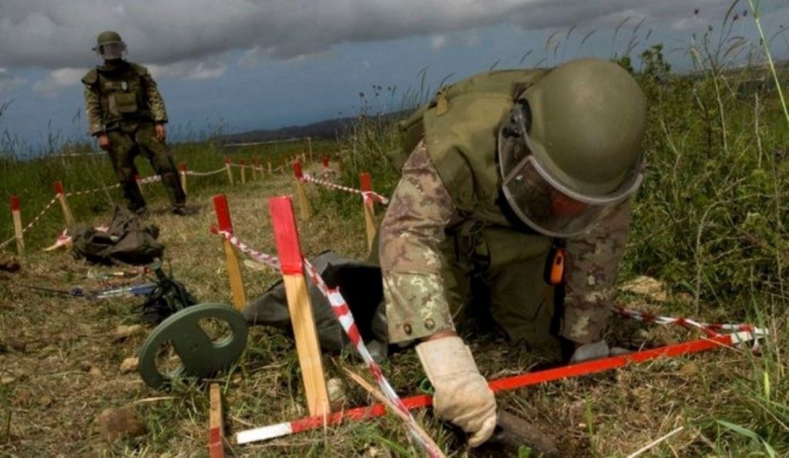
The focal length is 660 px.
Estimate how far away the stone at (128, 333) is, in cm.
322.4
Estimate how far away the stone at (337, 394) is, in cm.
229.9
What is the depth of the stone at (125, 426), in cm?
219.1
